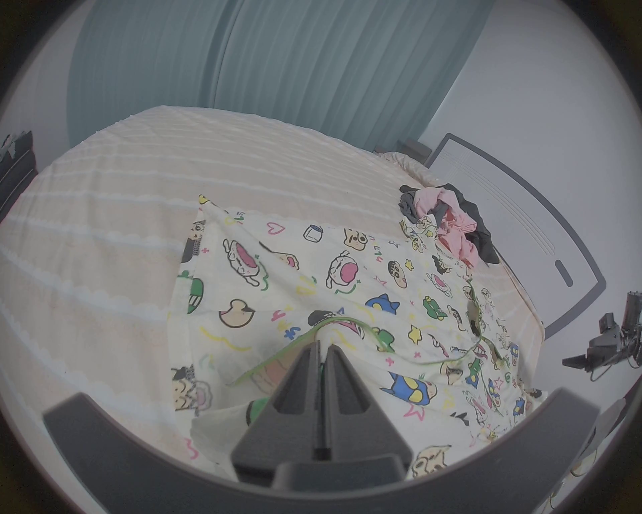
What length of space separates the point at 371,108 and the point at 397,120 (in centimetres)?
32.5

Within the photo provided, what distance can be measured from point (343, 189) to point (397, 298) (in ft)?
0.953

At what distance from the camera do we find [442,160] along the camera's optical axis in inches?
42.64

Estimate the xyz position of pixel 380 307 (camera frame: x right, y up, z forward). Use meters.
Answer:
(0.073, -0.061, 0.199)

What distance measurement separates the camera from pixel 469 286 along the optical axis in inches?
12.49

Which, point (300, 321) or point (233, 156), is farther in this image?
point (233, 156)

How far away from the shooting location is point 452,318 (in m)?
0.233

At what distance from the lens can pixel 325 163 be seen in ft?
1.640

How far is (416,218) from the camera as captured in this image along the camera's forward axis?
457 mm

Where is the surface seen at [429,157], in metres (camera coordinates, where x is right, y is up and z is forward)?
(0.931, 0.850, 1.197)

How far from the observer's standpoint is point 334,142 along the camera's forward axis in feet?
2.603

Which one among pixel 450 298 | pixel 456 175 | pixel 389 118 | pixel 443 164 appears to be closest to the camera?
pixel 450 298

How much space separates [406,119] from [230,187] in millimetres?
1748

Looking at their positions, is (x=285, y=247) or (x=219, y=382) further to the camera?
(x=285, y=247)

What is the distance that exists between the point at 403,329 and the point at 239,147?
50.9cm

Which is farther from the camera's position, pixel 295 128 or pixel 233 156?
pixel 295 128

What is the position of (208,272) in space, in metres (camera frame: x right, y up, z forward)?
(-0.109, -0.016, 0.152)

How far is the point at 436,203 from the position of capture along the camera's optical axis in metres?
0.477

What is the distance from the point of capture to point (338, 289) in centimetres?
20.0

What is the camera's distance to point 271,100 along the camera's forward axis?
0.916 metres

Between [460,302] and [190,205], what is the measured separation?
48.9 centimetres

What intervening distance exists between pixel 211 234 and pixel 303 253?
4.46 inches

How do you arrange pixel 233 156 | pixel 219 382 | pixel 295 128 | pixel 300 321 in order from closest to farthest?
pixel 219 382 < pixel 300 321 < pixel 233 156 < pixel 295 128
